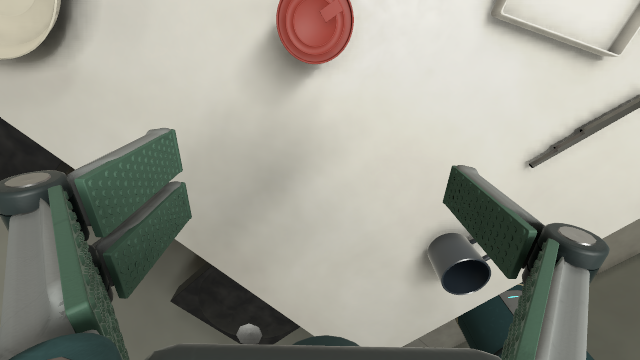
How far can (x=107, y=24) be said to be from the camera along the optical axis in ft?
1.480

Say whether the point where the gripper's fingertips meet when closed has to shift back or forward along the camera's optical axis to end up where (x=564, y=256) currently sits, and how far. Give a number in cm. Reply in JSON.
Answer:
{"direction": "back", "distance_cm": 7.2}

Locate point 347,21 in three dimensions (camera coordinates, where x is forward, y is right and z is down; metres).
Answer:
(0.332, 0.033, -0.188)

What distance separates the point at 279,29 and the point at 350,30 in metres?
0.085

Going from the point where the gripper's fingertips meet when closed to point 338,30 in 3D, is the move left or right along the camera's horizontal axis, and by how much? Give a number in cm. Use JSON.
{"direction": "right", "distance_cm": 2.4}

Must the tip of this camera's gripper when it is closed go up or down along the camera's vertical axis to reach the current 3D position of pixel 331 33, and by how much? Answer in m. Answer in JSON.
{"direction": "up", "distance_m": 0.177}

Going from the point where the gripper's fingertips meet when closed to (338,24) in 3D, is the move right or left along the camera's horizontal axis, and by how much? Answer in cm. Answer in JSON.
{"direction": "right", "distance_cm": 2.4}

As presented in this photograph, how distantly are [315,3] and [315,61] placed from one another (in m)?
0.062

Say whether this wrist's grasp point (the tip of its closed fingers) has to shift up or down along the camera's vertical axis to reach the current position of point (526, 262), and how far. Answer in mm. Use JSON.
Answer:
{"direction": "down", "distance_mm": 37}

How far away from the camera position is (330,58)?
347 millimetres

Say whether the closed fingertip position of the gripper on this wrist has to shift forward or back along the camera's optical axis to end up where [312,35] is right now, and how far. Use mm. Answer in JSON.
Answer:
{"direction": "forward", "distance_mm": 163}

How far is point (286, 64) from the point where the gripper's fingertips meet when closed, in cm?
36.6

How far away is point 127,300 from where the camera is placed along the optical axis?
0.944m

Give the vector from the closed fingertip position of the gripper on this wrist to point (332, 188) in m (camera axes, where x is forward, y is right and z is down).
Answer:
(0.407, 0.028, 0.018)

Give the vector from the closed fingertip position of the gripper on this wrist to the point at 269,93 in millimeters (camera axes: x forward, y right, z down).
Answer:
(323, -88, -154)

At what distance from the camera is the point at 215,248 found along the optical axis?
64.9cm

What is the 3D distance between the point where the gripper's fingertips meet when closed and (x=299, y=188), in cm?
40.9

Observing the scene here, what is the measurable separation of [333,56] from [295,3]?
0.072 metres

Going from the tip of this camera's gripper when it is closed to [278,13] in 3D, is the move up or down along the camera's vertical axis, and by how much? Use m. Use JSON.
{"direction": "up", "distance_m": 0.194}

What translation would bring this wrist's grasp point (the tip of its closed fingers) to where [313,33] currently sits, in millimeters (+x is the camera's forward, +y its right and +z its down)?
(162, -6, -177)
